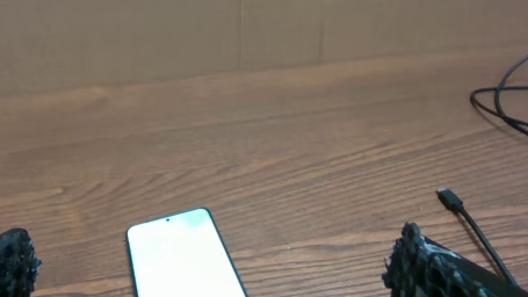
how much sideways and how much vertical for the gripper to target the phone located at (190, 294)
Measure in centimeters. A rough figure will do. Number only. Count right and up as positive.
Answer:
(-2, -16)
Distance from the jaw tips to the phone located at (190, 294) along the approach axis? Measure in centimeters. A rough figure will do. Number only.
Answer:
12
